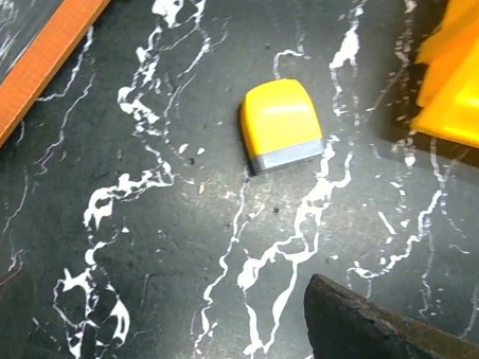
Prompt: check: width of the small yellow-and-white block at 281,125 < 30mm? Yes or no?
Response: No.

